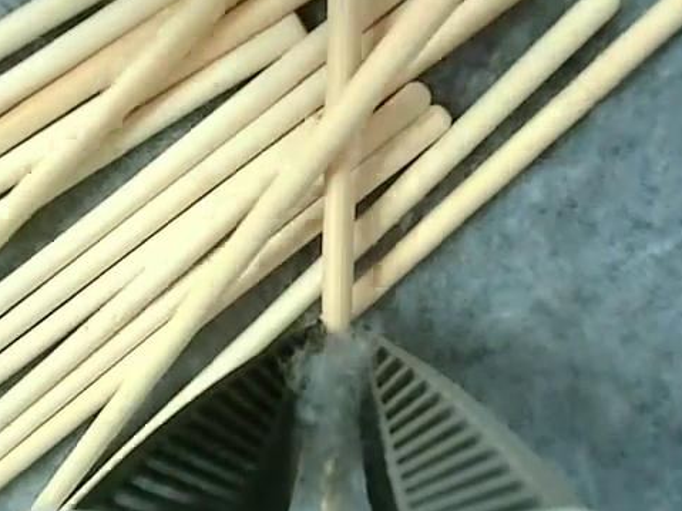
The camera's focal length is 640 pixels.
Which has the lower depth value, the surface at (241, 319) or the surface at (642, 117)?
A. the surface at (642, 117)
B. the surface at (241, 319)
A.
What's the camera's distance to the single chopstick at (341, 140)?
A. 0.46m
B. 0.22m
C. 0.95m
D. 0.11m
D.
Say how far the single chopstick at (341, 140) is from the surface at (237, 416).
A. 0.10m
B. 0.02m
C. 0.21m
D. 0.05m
D.
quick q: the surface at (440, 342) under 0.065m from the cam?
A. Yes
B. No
B.
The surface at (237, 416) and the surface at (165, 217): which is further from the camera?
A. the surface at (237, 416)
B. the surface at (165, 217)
B.
